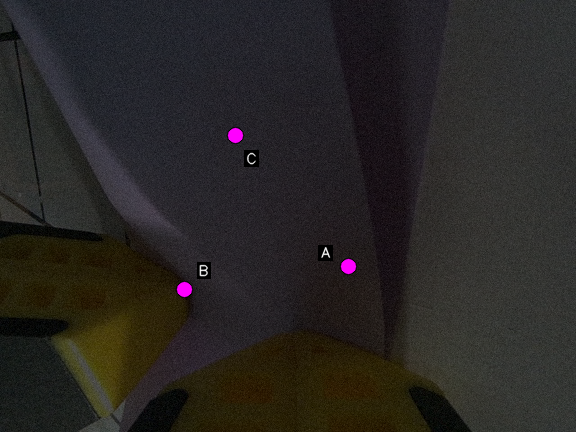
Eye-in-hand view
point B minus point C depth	34 mm.
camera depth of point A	79 mm.
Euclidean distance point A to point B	68 mm.
